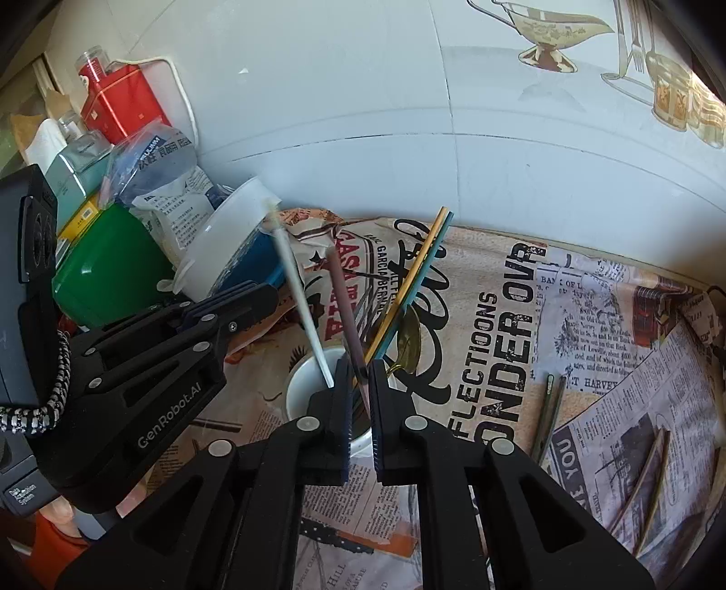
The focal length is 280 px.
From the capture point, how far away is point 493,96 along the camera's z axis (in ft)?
0.591

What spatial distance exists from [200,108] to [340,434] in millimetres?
437

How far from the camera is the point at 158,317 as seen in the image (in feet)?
0.408

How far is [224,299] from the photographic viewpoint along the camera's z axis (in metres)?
0.138

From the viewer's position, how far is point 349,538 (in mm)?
196

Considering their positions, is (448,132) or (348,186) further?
(348,186)

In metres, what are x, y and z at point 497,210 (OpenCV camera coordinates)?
(0.165, -0.103, 0.284)

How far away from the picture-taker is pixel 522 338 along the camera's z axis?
0.873 feet

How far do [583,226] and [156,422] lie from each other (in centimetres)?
38.7

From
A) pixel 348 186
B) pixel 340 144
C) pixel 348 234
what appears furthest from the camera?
pixel 348 234

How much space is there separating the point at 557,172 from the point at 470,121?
104 mm

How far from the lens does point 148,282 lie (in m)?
0.336

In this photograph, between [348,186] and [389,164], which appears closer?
[389,164]

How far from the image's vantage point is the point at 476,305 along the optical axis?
12.05 inches

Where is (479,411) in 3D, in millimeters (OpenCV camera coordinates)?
(122, 109, 239)

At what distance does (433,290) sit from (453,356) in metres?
0.090

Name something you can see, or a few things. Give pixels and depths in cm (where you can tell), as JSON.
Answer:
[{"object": "white cup", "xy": [314, 386]}, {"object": "newspaper-covered worktop", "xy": [590, 318], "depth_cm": 24.7}]

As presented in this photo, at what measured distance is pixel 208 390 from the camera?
8.7 centimetres
